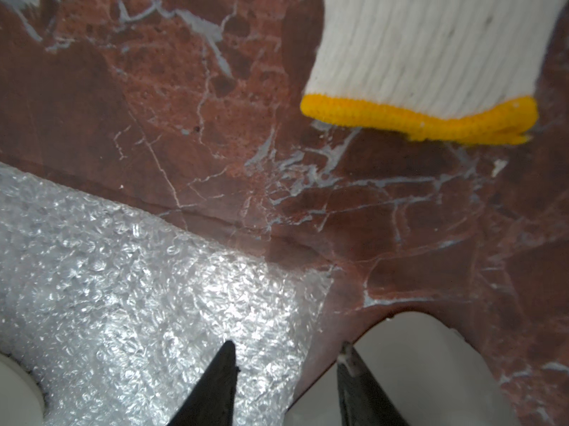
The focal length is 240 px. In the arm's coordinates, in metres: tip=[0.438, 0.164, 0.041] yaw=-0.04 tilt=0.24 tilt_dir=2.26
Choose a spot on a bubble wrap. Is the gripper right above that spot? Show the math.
Bubble wrap: pixel (113, 300)
Where the gripper would land: (295, 300)
Gap right in the image ≈ -0.111 m
Gap up in the image ≈ -0.013 m
Image right, in the arm's axes = (cos(yaw), sin(yaw)) = (cos(-0.04), sin(-0.04)) = (0.999, -0.040)
Image up, in the arm's axes = (-sin(yaw), cos(yaw)) = (0.040, 0.999)
Move = gap right × image right + gap up × image up = -0.111 × (0.999, -0.040) + (-0.013) × (0.040, 0.999) = (-0.111, -0.009) m
Target = tip + move = (0.438, 0.164) + (-0.111, -0.009) = (0.327, 0.155) m
Distance to move = √((-0.111)² + (-0.009)²) = 0.111 m
Lined up (within 0.02 m)? 0.111 ≥ 0.02, so no
